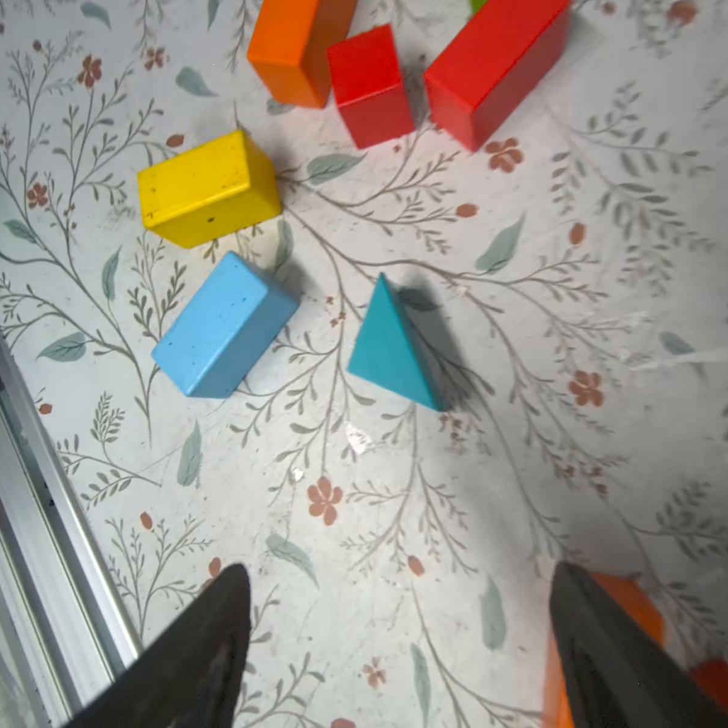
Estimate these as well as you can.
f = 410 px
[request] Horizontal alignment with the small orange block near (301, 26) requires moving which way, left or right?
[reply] Left, I think.
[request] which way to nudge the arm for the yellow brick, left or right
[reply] That's left.
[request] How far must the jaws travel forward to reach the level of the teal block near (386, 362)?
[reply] It's 7.6 cm.
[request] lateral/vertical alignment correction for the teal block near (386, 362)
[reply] Move the gripper 0.9 cm left and 1.6 cm up.
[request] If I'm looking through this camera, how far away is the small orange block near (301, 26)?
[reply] Maybe 18.5 cm.
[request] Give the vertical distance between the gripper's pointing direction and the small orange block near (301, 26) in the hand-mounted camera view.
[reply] 13.0 cm up in the wrist view.
